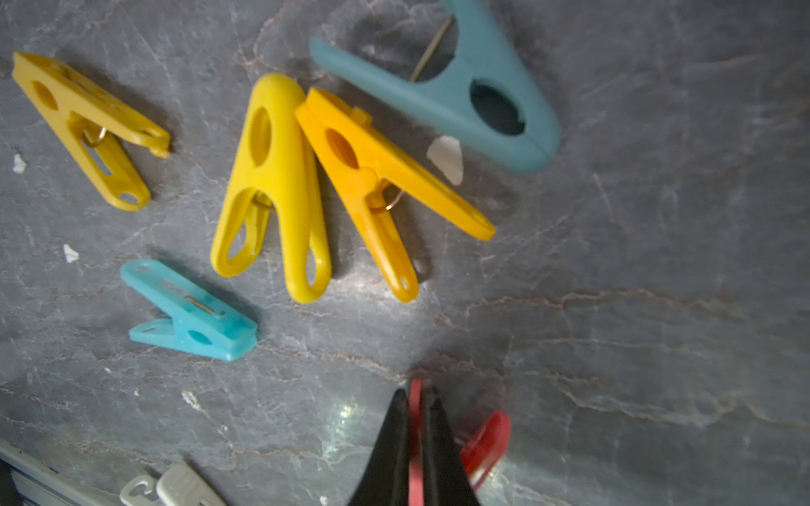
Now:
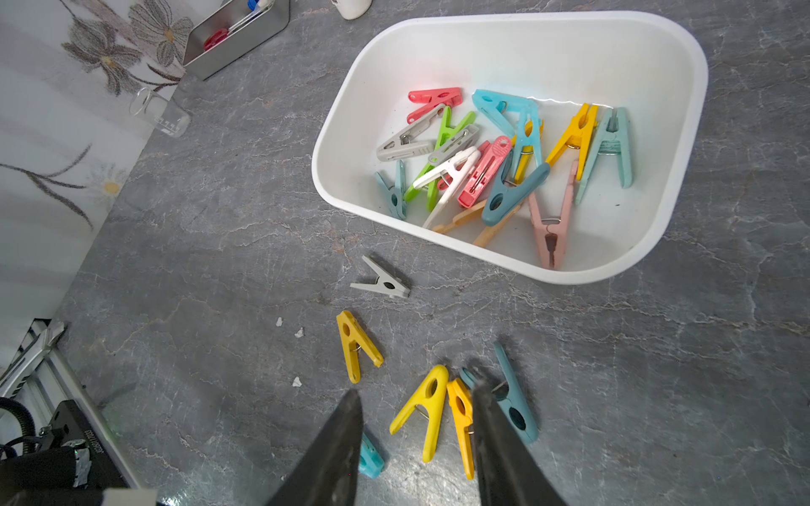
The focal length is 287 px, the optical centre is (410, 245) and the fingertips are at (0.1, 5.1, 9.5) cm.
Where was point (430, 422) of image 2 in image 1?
[283, 219]
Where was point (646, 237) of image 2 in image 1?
out of view
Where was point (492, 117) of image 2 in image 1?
out of view
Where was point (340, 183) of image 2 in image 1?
out of view
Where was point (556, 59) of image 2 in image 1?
out of view
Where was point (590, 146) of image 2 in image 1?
out of view
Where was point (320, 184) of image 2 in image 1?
out of view
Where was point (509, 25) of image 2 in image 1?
out of view
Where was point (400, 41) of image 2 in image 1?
out of view
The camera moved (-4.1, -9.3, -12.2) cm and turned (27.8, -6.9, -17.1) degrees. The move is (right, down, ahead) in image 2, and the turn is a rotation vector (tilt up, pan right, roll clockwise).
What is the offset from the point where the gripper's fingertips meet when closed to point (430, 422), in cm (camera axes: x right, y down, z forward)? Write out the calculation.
Same point in image 1: (283, 219)
Lens distortion: small
Corrected for the turn = (283, 219) rotated by (-27.8, 6.9, 17.1) degrees = (310, 327)
Shift in x = 310 - 430 = -120 px
Pixels from centre = 310 - 410 = -100 px
Depth = (focal length × move right - pixels from centre × move ahead) / shift = (287 × (-4.1) - (-100) × (-12.2)) / (-120) = (-1176.7 - 1220) / (-120) = -2396.7 / (-120) = 20.0 cm
Right of the camera ≈ 1.4 cm
Down from the camera ≈ 11.5 cm
From the fingertips = (right, down, depth) - fingertips = (1.4, 11.5, 20.0) - (0.1, 5.1, 9.5) = (1.3, 6.4, 10.5) cm
If I closed now, would that point be between the fingertips? no
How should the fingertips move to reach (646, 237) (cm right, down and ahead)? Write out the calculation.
Same point in image 1: out of view, so can't triangulate
Depth ≈ 13.9 cm
Right of the camera = (x - centre x) × depth / focal length = (646 - 410) × 13.9 / 287 = 11.4 cm
Down from the camera = (y - centre y) × depth / focal length = (237 - 245) × 13.9 / 287 = -0.4 cm
From the fingertips = (right, down, depth) - fingertips = (11.4, -0.4, 13.9) - (0.1, 5.1, 9.5) = (11.3, -5.5, 4.4) cm
If I closed now, would that point be between the fingertips? no
